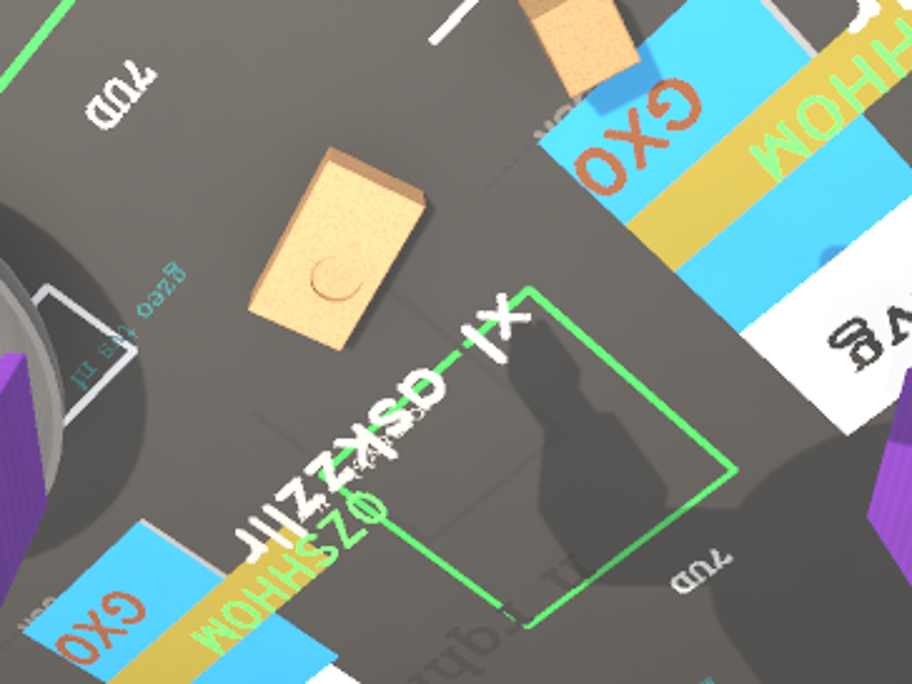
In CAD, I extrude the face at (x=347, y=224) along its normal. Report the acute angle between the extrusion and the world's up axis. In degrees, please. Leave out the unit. 0
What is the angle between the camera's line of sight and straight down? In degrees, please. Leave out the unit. 31
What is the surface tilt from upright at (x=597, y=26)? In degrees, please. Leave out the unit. 90
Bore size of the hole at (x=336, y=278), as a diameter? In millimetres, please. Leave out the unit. 20
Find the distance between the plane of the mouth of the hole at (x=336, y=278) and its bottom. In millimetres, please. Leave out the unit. 3
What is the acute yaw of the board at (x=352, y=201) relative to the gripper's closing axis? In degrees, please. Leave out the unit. 63
